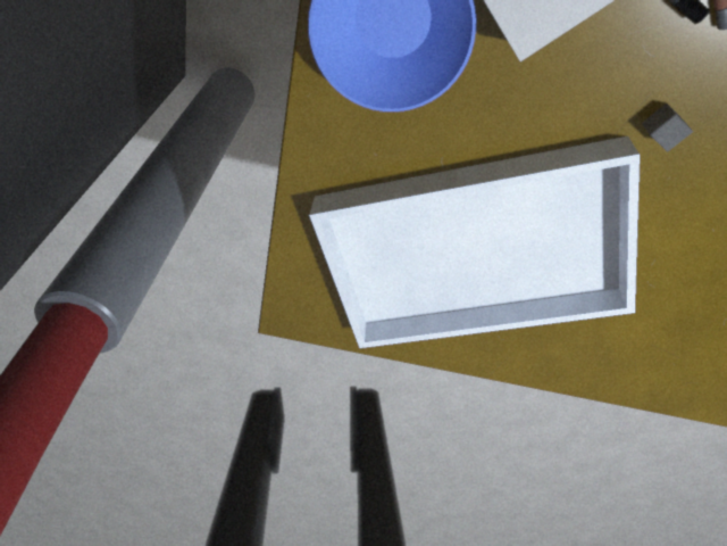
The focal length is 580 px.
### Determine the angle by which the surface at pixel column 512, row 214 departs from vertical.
90 deg

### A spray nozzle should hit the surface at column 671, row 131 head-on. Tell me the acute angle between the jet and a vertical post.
0 deg

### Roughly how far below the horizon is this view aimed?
51 deg

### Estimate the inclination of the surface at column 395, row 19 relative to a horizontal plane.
0 deg

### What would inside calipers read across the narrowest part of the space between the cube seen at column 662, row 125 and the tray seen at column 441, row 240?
1.3 cm

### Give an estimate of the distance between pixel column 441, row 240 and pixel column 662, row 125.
19.4 cm

